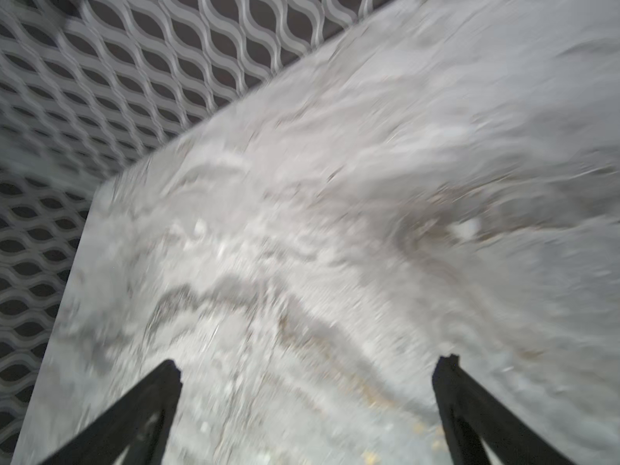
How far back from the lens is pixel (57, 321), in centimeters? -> 57.1 cm
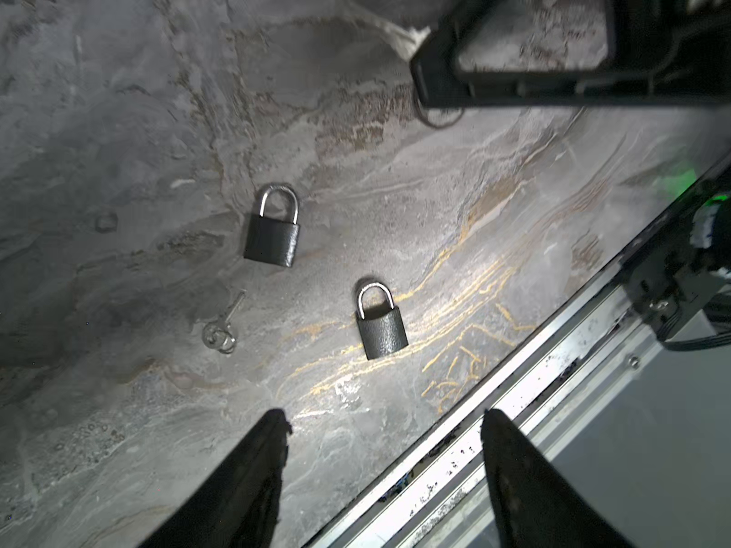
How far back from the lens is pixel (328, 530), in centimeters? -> 24.0 cm
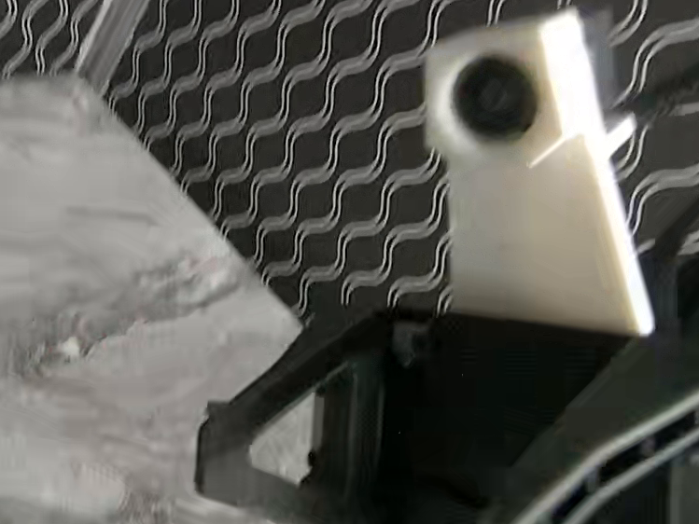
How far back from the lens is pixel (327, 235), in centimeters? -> 76.8 cm
